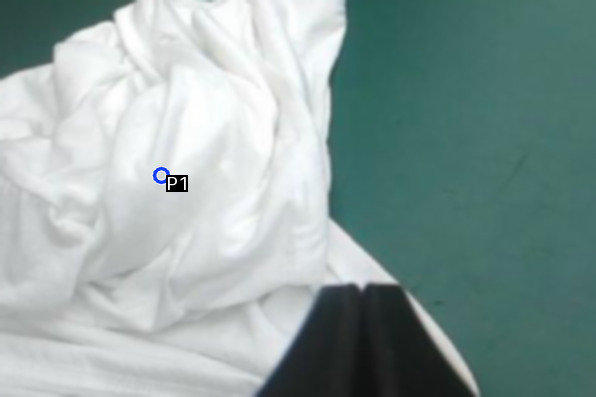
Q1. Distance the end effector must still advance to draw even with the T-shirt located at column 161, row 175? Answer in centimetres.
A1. 21.1 cm

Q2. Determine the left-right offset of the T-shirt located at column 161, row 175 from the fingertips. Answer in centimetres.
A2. Left: 8.5 cm

